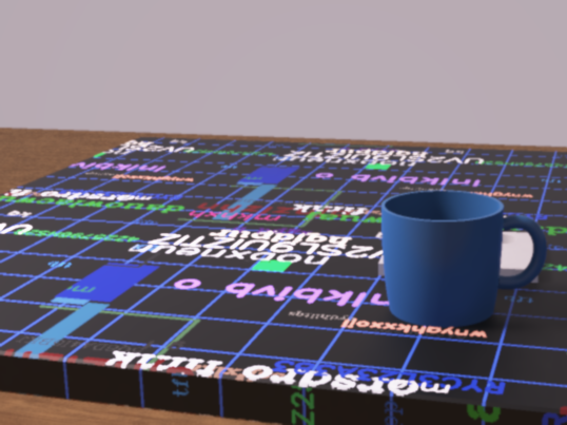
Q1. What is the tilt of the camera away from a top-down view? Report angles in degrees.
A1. 75

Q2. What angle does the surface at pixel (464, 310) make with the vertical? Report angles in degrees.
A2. 8

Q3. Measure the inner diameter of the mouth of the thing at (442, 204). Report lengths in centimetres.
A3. 8.1

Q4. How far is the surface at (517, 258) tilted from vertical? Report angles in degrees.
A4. 90

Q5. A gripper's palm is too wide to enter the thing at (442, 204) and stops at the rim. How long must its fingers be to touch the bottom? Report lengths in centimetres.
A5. 7.5

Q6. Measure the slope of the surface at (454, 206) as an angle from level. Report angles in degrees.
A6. 89

